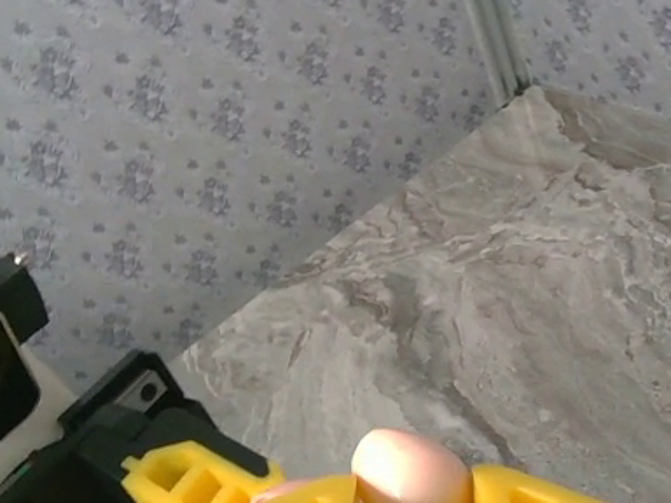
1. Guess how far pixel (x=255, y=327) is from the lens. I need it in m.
0.735 metres
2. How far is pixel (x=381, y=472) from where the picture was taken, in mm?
85 millimetres
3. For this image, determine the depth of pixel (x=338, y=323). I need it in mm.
684 millimetres
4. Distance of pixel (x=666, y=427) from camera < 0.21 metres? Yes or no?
No
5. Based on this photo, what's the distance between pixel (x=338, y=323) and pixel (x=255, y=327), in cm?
10.0 centimetres
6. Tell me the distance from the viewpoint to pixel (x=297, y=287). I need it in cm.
75.6 centimetres
